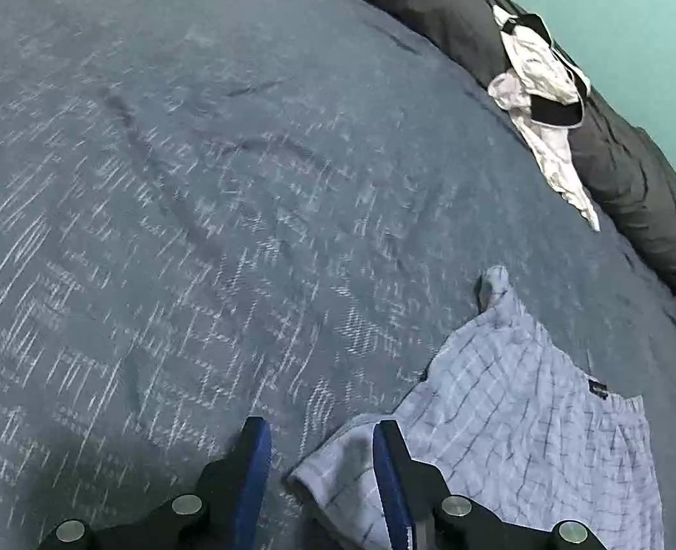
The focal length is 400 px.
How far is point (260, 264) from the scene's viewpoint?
17.4 centimetres

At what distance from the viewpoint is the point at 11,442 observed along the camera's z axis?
0.085 metres

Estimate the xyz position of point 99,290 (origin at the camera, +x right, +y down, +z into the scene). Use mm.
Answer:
(-87, 4, 127)

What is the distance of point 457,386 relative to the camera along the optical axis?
20.3 cm

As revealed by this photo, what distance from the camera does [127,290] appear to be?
0.133 m

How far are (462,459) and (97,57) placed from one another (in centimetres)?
31.6

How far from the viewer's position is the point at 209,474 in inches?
3.12

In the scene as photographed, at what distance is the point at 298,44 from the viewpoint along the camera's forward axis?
1.112 ft

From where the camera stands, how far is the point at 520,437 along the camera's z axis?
0.211 m

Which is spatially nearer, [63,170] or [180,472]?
[180,472]

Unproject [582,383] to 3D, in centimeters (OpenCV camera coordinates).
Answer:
(20.6, 8.4, 27.9)

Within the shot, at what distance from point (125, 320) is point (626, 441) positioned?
1.335 ft

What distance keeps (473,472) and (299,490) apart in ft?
0.318

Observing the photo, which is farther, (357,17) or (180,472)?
(357,17)

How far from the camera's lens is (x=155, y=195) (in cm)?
16.3

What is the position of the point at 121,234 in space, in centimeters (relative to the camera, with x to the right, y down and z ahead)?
(-8.7, -1.8, 14.4)

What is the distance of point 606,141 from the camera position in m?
0.680

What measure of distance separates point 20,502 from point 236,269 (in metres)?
0.125

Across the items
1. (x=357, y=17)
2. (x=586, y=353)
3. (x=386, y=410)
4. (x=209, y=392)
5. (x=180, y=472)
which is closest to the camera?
(x=180, y=472)

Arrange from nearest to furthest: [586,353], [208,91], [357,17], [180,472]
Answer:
[180,472], [208,91], [586,353], [357,17]

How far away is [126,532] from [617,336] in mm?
545

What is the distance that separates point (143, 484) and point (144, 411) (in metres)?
0.025

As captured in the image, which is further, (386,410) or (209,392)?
(386,410)
